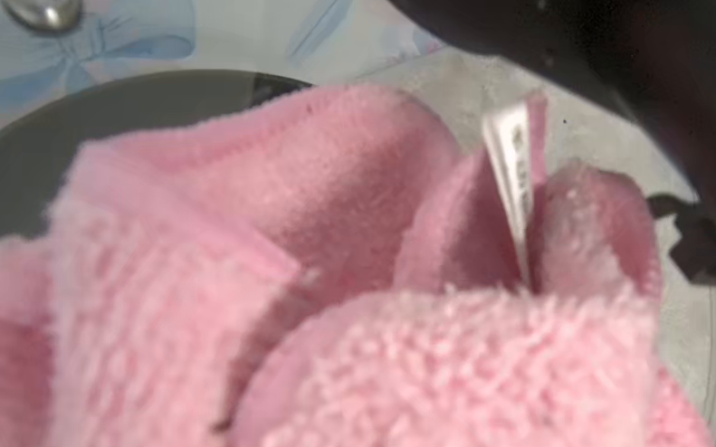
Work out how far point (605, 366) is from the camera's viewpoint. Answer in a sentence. That's 60 millimeters.
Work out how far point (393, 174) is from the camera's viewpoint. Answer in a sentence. That's 109 millimeters.
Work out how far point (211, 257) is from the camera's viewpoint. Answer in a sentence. That's 72 millimeters.
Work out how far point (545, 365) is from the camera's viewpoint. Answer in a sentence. That's 59 millimeters.
